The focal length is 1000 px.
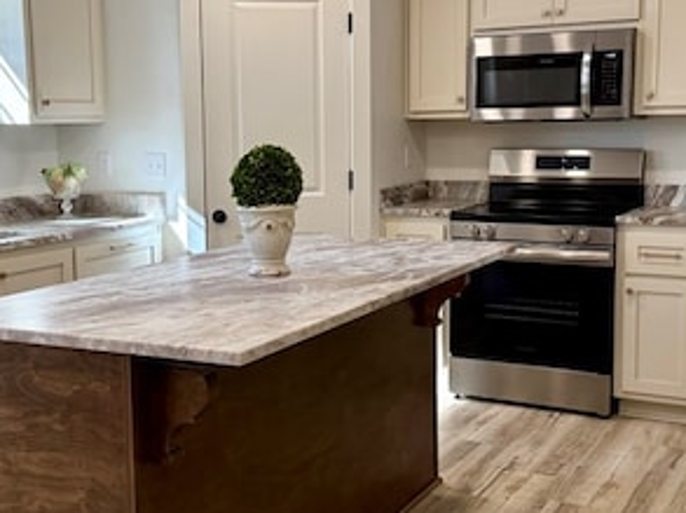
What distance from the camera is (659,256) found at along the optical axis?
4281 millimetres

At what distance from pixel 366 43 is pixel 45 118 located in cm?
148

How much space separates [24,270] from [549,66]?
8.17ft

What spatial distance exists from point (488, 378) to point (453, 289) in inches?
55.2

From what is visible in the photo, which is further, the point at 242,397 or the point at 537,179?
the point at 537,179

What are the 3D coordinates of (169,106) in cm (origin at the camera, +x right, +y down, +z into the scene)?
(-78, -67, 443)

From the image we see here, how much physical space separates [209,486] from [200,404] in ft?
1.29

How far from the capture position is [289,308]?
2303 mm

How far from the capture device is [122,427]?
206 cm

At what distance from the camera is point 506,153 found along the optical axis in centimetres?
508

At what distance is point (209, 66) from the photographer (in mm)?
4396

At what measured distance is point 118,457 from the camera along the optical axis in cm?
208

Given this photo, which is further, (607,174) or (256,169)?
(607,174)

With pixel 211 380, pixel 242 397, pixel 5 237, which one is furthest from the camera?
pixel 5 237

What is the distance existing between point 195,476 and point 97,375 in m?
0.37

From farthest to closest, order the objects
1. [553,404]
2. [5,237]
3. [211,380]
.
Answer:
1. [553,404]
2. [5,237]
3. [211,380]

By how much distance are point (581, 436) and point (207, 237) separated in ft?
6.00

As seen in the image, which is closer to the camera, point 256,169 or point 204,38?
point 256,169

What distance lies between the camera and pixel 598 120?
4.83 m

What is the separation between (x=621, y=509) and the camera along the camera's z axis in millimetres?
3491

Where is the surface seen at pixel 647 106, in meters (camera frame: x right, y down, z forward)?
(1.35, -0.67, 4.52)

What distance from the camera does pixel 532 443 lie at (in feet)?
13.7

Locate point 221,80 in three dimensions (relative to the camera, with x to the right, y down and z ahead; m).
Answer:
(-0.55, -0.78, 4.43)
